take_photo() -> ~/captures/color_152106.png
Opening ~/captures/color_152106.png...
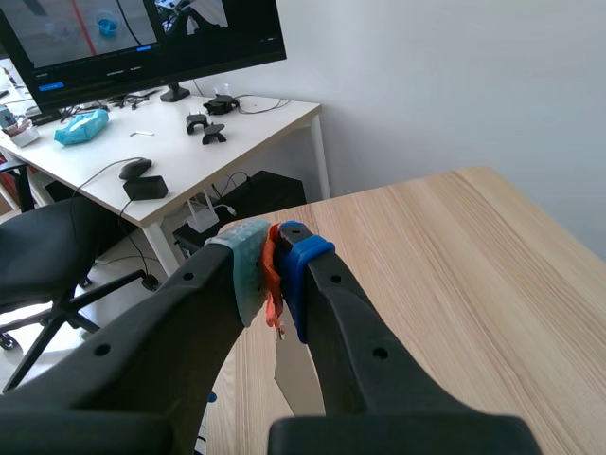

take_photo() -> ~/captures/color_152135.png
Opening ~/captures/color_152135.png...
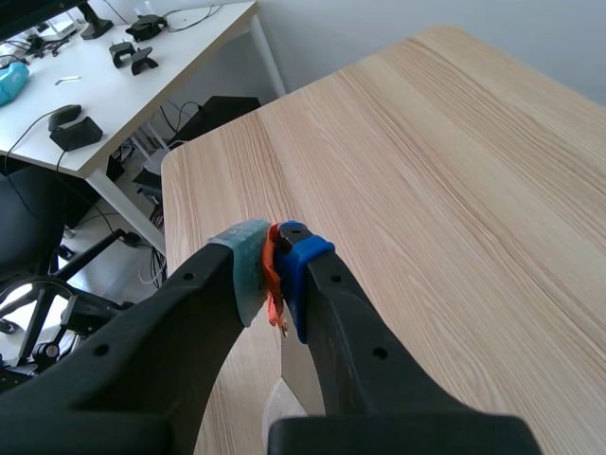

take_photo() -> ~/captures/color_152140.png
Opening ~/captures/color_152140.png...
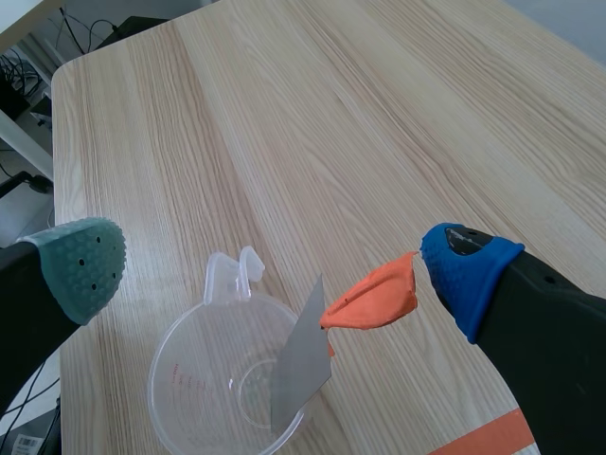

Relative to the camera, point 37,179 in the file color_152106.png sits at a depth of one thousand six hundred thirty-nine millimetres.
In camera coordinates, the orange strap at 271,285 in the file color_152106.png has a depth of one hundred eighteen millimetres.
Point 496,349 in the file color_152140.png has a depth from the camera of eighty-seven millimetres.
